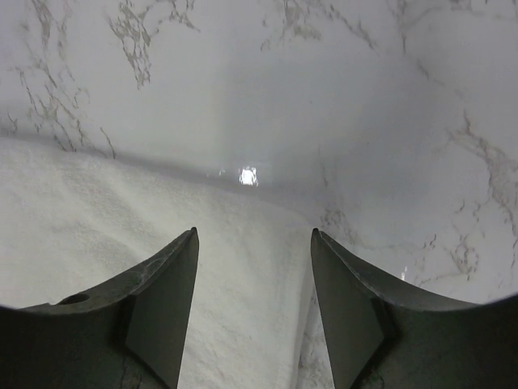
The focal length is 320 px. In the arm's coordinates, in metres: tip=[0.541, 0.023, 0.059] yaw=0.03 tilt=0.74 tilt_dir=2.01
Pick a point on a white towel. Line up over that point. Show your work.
White towel: pixel (85, 216)
Spot straight below the gripper: (280, 214)
Gap right in the image ≈ -0.142 m
Gap up in the image ≈ -0.011 m
Image right, in the arm's axes = (cos(yaw), sin(yaw)) = (cos(0.03), sin(0.03)) = (1.000, 0.030)
Image up, in the arm's axes = (-sin(yaw), cos(yaw)) = (-0.030, 1.000)
Move = gap right · image right + gap up · image up = -0.142 · (1.000, 0.030) + (-0.011) · (-0.030, 1.000) = (-0.142, -0.015) m
New position = tip + move = (0.541, 0.023) + (-0.142, -0.015) = (0.399, 0.008) m
Distance to move = √((-0.142)² + (-0.015)²) = 0.143 m
Lined up before moving (within 0.02 m)? 0.143 ≥ 0.02, so no
